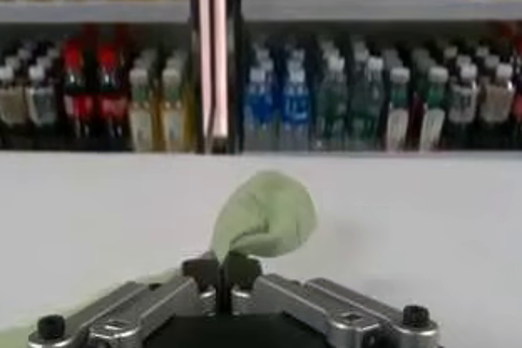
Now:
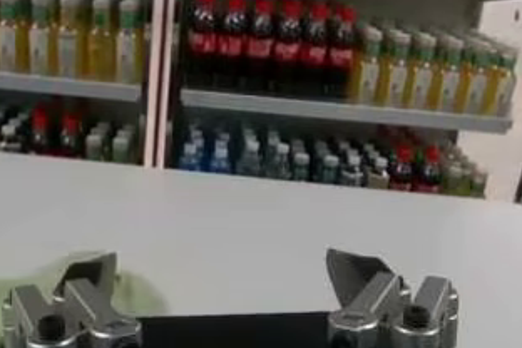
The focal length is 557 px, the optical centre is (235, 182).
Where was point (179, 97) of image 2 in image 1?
[240, 11]
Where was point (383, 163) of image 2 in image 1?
[507, 71]
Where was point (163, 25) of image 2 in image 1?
out of view
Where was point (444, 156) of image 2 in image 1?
out of view
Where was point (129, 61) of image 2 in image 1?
out of view
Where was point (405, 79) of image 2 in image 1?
out of view
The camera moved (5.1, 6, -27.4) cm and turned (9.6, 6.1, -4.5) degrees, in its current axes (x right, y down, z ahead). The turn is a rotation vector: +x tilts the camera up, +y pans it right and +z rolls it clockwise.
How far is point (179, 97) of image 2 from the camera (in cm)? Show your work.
Match in image 1: (240, 11)
Lens distortion: small
With the camera's turn undone = (240, 11) rotated by (-9.6, -6.1, 4.5) degrees = (191, 107)
Disparity in x = 191 - 179 = 12 px
Pixels from centre = 191 - 235 = -44 px
Depth = (focal length · move right - pixels from centre · move ahead) / disparity = (557 · 5.1 - (-44) · (-27.4)) / 12 = (2840.7 - 1205.6) / 12 = 1635.1 / 12 = 136.3 cm
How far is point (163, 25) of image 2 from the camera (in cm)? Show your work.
Match in image 1: out of view, so can't triangulate
Depth ≈ 124.5 cm
